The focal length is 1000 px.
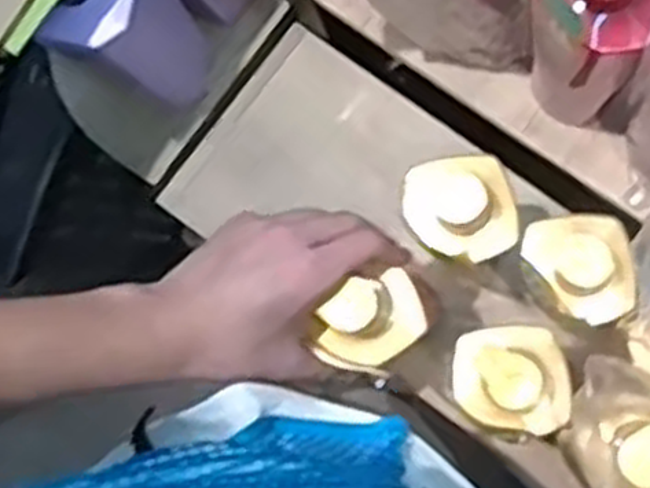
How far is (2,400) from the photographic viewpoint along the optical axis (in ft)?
1.806

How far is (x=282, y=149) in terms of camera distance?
891mm

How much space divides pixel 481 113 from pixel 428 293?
0.563 feet

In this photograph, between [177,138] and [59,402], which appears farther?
[177,138]

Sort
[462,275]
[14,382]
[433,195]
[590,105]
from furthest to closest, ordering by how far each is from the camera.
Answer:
1. [462,275]
2. [590,105]
3. [433,195]
4. [14,382]

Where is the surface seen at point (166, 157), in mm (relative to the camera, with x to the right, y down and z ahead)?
(-135, -77, 905)

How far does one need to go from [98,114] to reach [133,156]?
0.154 ft

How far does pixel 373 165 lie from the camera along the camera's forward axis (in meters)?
0.871

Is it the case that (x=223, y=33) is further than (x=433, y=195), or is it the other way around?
(x=223, y=33)

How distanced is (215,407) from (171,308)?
64 mm

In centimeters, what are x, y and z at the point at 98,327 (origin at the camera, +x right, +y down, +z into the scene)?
(-11.8, 4.3, 56.4)

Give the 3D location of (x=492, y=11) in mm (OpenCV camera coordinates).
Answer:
(104, -146, 613)

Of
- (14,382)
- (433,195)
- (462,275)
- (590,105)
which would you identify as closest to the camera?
(14,382)

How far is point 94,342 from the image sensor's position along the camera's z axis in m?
0.562

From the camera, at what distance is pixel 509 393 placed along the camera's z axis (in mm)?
597

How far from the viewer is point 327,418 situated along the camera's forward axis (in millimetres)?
606

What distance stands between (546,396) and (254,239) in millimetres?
205

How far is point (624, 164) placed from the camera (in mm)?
706

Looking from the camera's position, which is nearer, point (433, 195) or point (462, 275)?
point (433, 195)

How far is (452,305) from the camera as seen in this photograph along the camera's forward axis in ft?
2.759

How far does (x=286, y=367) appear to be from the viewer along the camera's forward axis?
0.621m

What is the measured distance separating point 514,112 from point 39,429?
1.256ft
